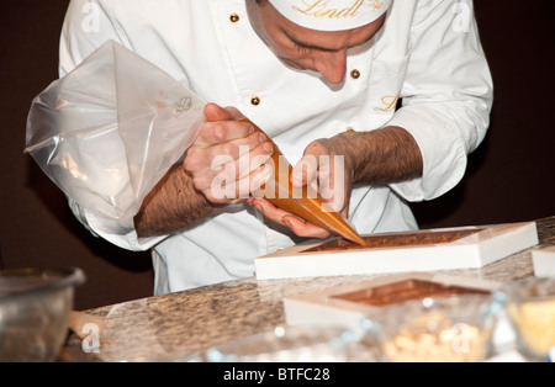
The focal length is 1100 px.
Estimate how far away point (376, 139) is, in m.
1.47
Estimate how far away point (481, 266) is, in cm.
115.6
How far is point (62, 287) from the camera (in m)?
0.91
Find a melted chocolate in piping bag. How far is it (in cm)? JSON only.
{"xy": [301, 199], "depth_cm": 126.5}
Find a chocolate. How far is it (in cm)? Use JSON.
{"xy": [396, 240], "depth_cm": 123.5}
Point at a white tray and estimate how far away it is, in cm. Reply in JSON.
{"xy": [402, 256], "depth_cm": 116.0}
